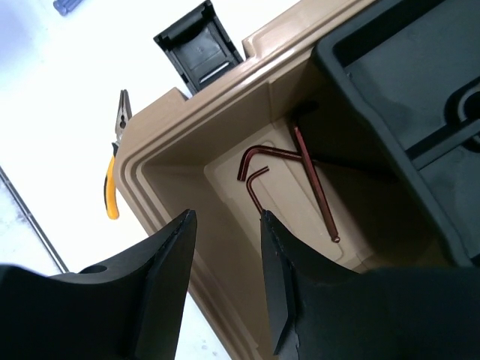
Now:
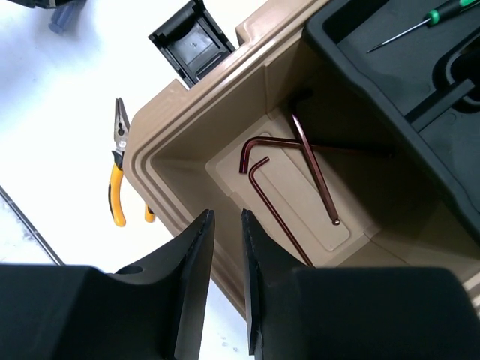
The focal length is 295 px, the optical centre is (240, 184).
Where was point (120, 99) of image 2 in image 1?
[125, 91]
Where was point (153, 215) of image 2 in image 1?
hidden
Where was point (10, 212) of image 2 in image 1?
[6, 192]
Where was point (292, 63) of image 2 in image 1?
[299, 79]
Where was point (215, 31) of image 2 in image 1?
[223, 38]
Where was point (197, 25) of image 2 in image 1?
[206, 29]
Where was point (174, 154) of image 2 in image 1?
[169, 160]
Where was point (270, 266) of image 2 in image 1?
on the gripper
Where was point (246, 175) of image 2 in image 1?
[244, 182]
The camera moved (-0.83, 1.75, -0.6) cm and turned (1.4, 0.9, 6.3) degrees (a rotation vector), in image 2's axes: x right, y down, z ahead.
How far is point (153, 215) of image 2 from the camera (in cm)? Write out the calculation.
In image 1: hidden, so can't triangulate
Depth by eye ≈ 37.5 cm
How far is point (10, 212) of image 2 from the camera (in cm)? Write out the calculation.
In image 1: (6, 192)
Lens distortion: small
Without the rotation = (6, 192) rotated by (-1.4, -0.9, -6.3) degrees = (1, 226)
Shift in y = 226 − 212 = 14 px
Pixels from centre = 226 − 184 = 42 px
Depth = (focal length × move down − pixels from centre × move ahead) / shift = (295 × 1.75 − 42 × (-0.6)) / 14 = (516.25 − (-25.2)) / 14 = 541.45 / 14 = 38.7 cm
